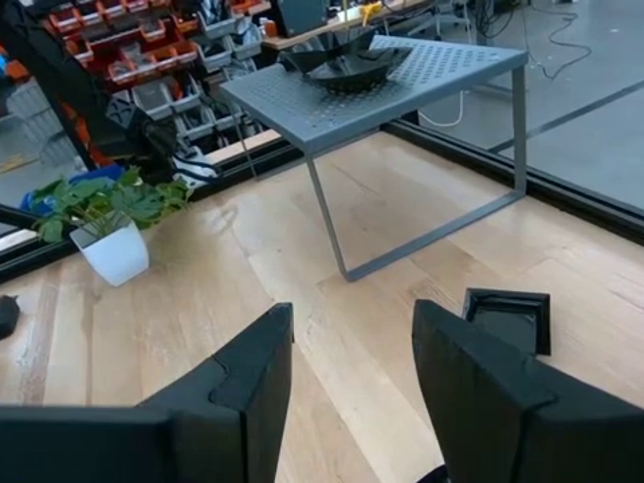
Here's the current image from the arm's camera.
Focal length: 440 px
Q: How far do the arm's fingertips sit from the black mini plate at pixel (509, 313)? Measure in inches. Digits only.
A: 11.1
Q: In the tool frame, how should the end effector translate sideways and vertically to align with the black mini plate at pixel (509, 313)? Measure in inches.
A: right by 5.9, down by 4.6
